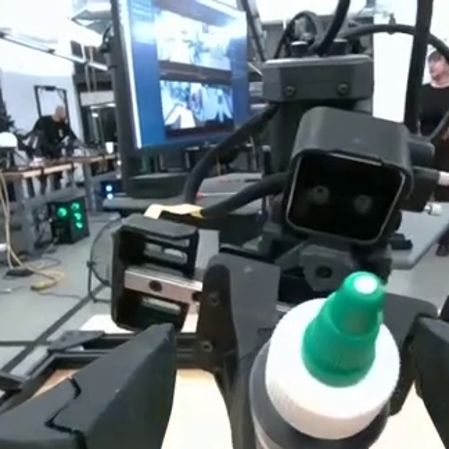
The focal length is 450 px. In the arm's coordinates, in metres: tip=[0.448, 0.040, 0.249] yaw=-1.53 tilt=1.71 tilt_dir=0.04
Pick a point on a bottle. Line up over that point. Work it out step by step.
Bottle: at (331, 374)
Where the gripper would land: (291, 331)
Error right in the image ≈ 0.007 m
Error up in the image ≈ -0.013 m
Image right, in the arm's axes = (cos(yaw), sin(yaw)) = (cos(-1.53), sin(-1.53)) = (0.041, -0.999)
Image up, in the arm's axes = (-sin(yaw), cos(yaw)) = (0.999, 0.041)
Move = error right * image right + error up * image up = 0.007 * (0.041, -0.999) + (-0.013) * (0.999, 0.041) = (-0.013, -0.008) m
Target = tip + move = (0.448, 0.040) + (-0.013, -0.008) = (0.435, 0.032) m
Length of the move = sqrt((-0.013)^2 + (-0.008)^2) = 0.015 m
Lined up already (within 0.02 m)? 0.015 < 0.02, so yes
